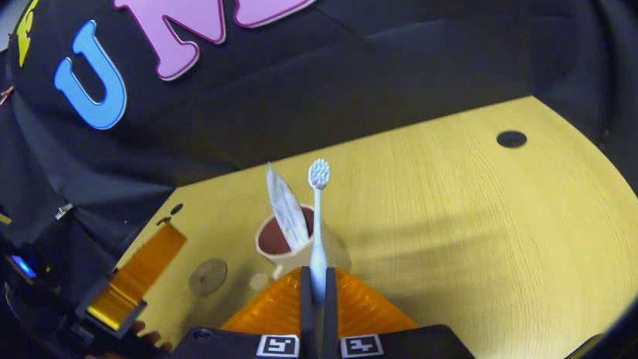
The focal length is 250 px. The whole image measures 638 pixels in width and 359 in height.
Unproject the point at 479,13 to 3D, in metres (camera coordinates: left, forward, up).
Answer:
(-0.269, 0.248, 0.302)

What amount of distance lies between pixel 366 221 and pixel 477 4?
1.450ft

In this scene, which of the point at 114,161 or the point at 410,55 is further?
the point at 114,161

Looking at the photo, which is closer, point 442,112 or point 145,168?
point 442,112

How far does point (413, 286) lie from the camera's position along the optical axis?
228 millimetres

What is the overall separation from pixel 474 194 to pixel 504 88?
28.5 centimetres

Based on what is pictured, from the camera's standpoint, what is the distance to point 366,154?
471 mm

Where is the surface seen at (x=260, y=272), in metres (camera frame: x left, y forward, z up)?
(0.086, 0.343, -0.161)

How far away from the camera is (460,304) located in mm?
184

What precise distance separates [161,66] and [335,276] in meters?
0.523

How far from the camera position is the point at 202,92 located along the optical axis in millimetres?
439

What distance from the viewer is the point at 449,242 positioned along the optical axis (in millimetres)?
249

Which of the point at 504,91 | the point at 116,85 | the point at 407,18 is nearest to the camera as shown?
the point at 407,18

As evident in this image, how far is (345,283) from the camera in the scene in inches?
4.84

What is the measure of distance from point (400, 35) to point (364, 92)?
139 millimetres

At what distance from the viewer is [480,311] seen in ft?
0.542

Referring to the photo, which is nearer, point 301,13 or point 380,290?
point 380,290

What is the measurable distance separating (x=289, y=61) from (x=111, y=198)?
2.906 feet

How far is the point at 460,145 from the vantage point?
362 mm

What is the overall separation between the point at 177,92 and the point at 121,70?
17.4 cm

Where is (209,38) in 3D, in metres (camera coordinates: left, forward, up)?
(0.195, 0.338, 0.278)

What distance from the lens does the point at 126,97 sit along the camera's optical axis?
1.423 feet

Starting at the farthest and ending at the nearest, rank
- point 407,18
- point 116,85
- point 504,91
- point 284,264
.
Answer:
point 116,85
point 504,91
point 407,18
point 284,264
